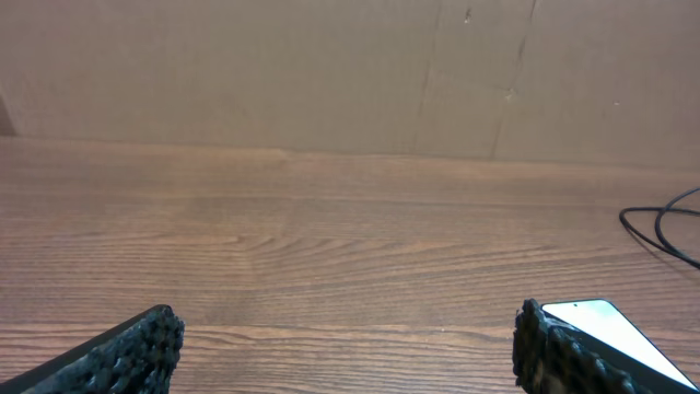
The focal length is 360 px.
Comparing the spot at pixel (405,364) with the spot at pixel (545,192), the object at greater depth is the spot at pixel (545,192).
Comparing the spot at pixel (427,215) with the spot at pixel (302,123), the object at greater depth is the spot at pixel (302,123).
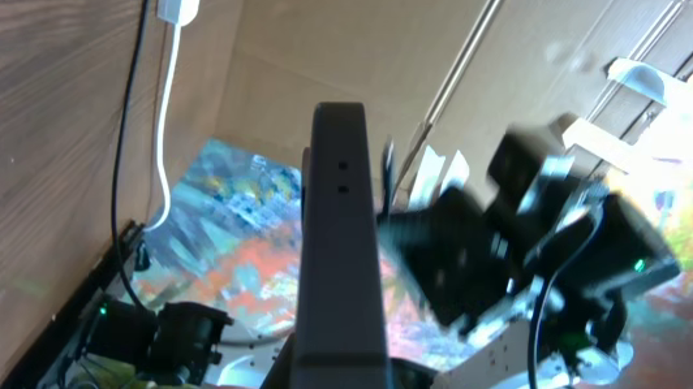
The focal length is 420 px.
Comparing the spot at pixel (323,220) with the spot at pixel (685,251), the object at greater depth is the spot at pixel (685,251).
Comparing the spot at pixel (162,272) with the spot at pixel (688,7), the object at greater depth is the spot at pixel (162,272).
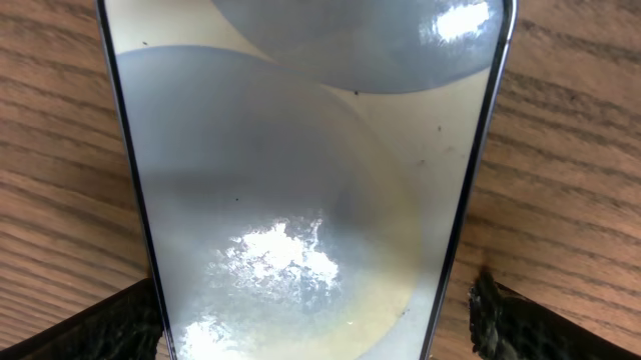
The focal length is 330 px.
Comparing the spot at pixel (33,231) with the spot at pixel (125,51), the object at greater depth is the spot at pixel (33,231).
